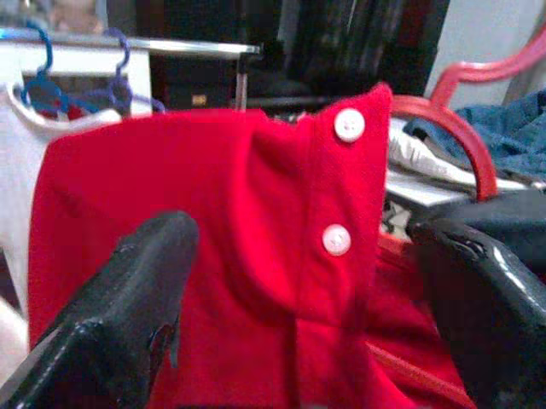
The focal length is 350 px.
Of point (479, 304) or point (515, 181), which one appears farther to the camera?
point (515, 181)

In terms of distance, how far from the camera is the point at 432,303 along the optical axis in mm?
90

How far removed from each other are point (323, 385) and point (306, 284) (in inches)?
1.38

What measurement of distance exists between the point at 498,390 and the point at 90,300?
0.078 m

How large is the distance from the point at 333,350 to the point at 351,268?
0.092 feet

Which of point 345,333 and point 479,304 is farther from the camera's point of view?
point 345,333

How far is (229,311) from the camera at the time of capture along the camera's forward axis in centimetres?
13.0

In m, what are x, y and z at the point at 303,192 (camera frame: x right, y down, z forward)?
(0.009, -0.005, 0.118)

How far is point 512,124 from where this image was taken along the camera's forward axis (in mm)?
710

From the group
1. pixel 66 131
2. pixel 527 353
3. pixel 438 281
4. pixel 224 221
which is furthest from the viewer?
pixel 66 131

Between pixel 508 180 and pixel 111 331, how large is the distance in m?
0.715

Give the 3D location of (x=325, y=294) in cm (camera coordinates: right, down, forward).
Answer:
(1.7, 3.0, 11.7)

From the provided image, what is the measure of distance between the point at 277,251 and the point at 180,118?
0.068 metres

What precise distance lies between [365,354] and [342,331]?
0.011 meters

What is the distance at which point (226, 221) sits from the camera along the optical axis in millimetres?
123

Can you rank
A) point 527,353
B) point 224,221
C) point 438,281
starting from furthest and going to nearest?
1. point 224,221
2. point 438,281
3. point 527,353

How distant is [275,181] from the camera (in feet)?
0.405

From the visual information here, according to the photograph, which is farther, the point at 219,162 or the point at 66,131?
the point at 66,131

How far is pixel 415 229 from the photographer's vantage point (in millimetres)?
96

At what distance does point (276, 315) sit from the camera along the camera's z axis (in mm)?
125

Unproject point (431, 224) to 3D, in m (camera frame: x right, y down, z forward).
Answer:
(0.041, 0.005, 0.091)

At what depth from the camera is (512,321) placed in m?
0.062

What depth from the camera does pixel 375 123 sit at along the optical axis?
118 mm
